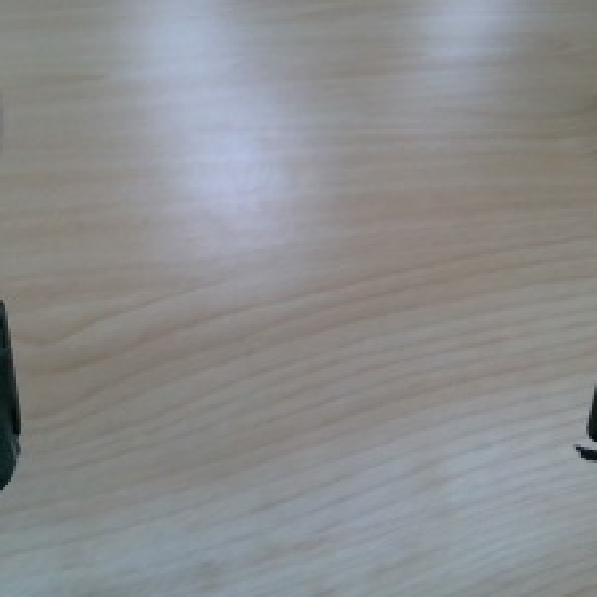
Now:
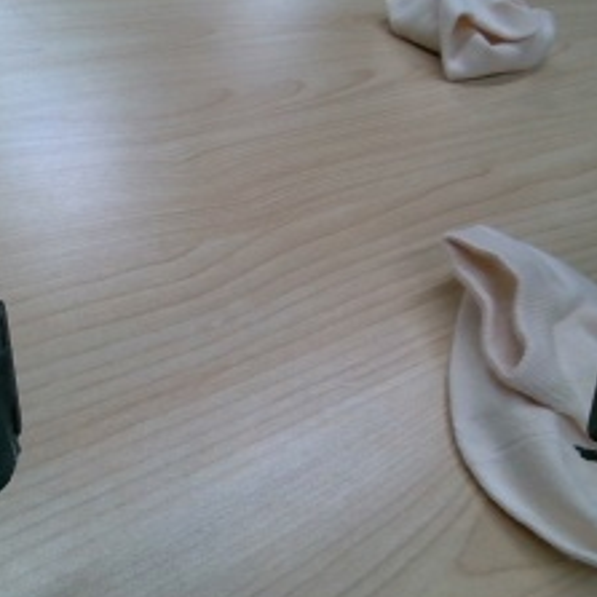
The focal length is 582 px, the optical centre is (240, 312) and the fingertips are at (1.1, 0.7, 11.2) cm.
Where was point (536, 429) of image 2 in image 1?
out of view
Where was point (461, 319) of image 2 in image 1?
out of view
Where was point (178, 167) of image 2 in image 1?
[581, 160]
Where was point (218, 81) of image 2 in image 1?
[591, 88]
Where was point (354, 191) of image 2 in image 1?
out of view
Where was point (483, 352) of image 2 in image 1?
out of view
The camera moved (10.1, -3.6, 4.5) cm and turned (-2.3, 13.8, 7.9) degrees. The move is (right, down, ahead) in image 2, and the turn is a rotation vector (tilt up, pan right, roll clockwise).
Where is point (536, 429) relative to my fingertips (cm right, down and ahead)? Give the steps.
Match in image 1: out of view, so can't triangulate
Depth ≈ 16.5 cm
Right of the camera = (x - centre x) × depth / focal length = (536 - 240) × 16.5 / 582 = 8.4 cm
Down from the camera = (y - centre y) × depth / focal length = (429 - 312) × 16.5 / 582 = 3.3 cm
Offset = (right, down, depth) - fingertips = (8.4, 3.3, 16.5) - (1.1, 0.7, 11.2) = (7.3, 2.6, 5.3) cm
Would the fingertips close on that exact spot? no
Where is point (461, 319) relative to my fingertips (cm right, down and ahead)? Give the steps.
Match in image 1: out of view, so can't triangulate
Depth ≈ 20.0 cm
Right of the camera = (x - centre x) × depth / focal length = (461 - 240) × 20.0 / 582 = 7.6 cm
Down from the camera = (y - centre y) × depth / focal length = (319 - 312) × 20.0 / 582 = 0.2 cm
Offset = (right, down, depth) - fingertips = (7.6, 0.2, 20.0) - (1.1, 0.7, 11.2) = (6.5, -0.5, 8.8) cm
Would the fingertips close on that exact spot? no
